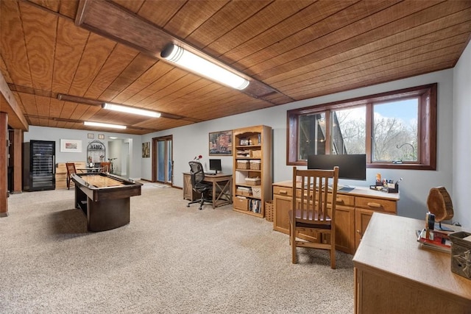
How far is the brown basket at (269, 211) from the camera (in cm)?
367.8
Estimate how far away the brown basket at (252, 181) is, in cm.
417.8
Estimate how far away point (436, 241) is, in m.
1.116
